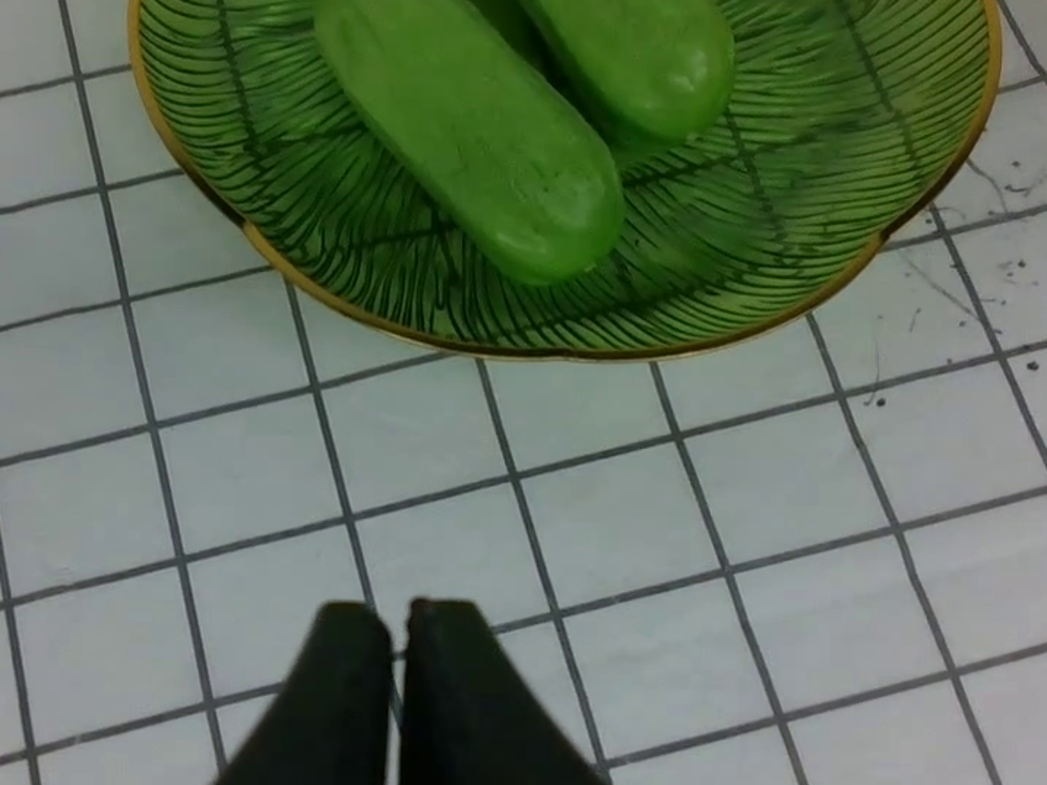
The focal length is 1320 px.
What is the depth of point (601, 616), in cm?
35.3
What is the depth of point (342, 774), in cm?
8.5
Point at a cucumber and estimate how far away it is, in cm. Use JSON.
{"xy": [509, 158], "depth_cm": 34.6}
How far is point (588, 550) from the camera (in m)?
0.36
